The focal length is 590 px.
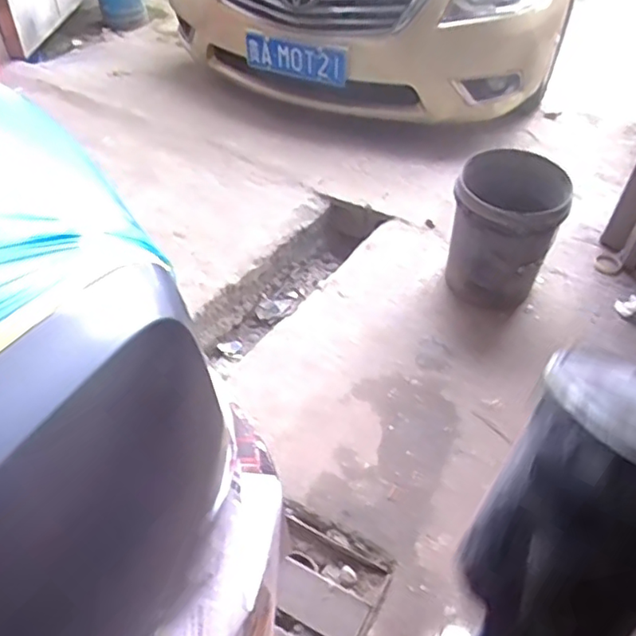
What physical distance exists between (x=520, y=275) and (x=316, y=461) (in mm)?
805

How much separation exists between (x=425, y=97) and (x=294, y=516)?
75.92 inches

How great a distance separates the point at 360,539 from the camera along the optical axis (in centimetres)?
134.1

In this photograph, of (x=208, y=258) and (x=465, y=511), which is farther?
(x=208, y=258)

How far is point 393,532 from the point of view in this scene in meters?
1.348

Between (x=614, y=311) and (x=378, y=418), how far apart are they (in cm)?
83.2

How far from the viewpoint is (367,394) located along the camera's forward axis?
1.616 meters

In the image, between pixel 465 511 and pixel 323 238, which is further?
pixel 323 238

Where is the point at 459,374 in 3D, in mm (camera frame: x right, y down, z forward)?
(390, 155, 1637)

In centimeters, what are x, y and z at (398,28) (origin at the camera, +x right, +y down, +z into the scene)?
(29.1, -105.2, 215.8)

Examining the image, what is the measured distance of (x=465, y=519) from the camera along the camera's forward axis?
4.412ft

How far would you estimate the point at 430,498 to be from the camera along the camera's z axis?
1393mm

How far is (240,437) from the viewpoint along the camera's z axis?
0.820m

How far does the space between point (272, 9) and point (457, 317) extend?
5.010 ft

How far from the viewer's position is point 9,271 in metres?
0.414

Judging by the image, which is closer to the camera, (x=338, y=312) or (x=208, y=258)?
(x=338, y=312)

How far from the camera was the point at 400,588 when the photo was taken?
4.145ft

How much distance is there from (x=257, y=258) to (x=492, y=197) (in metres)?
0.815

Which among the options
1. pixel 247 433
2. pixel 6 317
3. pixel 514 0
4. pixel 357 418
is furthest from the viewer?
pixel 514 0

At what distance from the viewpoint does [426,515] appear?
136.6 centimetres

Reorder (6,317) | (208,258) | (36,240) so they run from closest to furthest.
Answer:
(6,317), (36,240), (208,258)

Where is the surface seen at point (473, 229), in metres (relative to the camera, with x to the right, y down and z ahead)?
(0.426, -0.244, 1.633)

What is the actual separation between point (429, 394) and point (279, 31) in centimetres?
173.8
